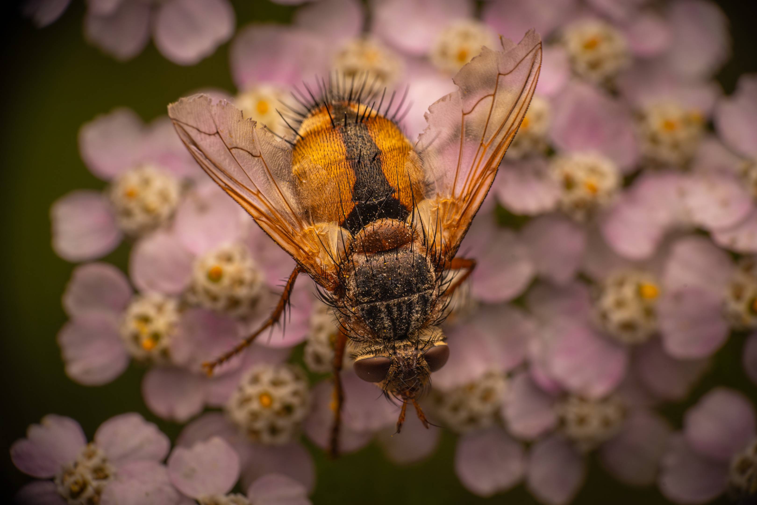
What is the depth value of the pink flower at (131, 184)?
[A] 8.3 centimetres
[B] 2.0 centimetres
[C] 4.1 centimetres

C

What is the depth value of the insect perched on flower at (371, 203)?
[A] 3.4 centimetres
[B] 0.9 centimetres
[C] 0.4 centimetres
[D] 1.7 centimetres

A

What is the depth value of the spot at pixel (278, 104)?
[A] 4.1 centimetres
[B] 1.3 centimetres
[C] 1.9 centimetres
[D] 2.8 centimetres

A

What is the depth value of the spot at pixel (22, 76)?
[A] 32.0 centimetres
[B] 4.4 centimetres
[C] 8.5 centimetres
[D] 16.5 centimetres

B

What is the depth value of the spot at pixel (674, 398)?
[A] 1.3 centimetres
[B] 4.1 centimetres
[C] 2.3 centimetres

B

What is the depth value of the spot at pixel (639, 149)?
[A] 6.9 centimetres
[B] 17.4 centimetres
[C] 11.0 centimetres
[D] 4.4 centimetres

D

How far do you reckon the pink flower at (131, 184) is from the spot at pixel (22, 76)?

0.8 centimetres

What's the distance between the insect perched on flower at (371, 203) and the spot at pixel (278, 104)?

0.9 centimetres

